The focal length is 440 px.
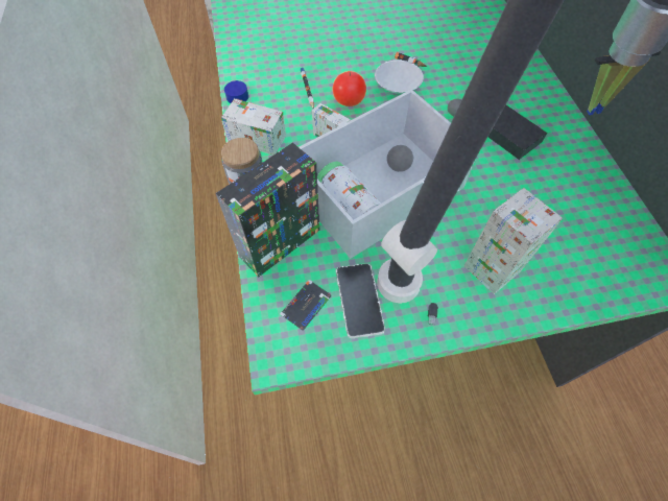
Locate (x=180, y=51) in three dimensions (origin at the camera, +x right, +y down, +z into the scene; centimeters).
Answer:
(-76.5, -98.8, 218.8)

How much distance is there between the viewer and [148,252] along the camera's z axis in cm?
107.7

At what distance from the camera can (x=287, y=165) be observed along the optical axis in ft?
2.310

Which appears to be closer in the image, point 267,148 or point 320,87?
point 267,148

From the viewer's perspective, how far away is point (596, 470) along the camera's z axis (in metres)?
1.251

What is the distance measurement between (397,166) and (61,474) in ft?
4.115

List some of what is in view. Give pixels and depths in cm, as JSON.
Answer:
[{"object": "jar", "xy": [347, 189], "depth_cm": 84.5}, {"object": "box", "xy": [510, 239], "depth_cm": 69.0}, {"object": "card", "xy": [306, 305], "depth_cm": 80.1}, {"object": "cylinder", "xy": [236, 91], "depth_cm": 105.0}]

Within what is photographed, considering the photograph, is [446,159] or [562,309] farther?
[562,309]

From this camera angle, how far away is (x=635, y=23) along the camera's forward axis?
64.3 centimetres

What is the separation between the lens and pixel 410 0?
4.217 feet

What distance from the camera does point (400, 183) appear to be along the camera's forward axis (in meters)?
0.941

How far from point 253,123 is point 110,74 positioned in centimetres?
38.5

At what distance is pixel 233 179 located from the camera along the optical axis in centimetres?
86.0

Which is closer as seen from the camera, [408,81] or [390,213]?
[390,213]

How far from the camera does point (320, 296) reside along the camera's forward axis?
810 mm

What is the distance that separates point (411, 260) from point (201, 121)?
1565 millimetres

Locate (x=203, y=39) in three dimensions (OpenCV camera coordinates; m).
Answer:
(-0.666, -1.074, 2.239)

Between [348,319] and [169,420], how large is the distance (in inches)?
21.27
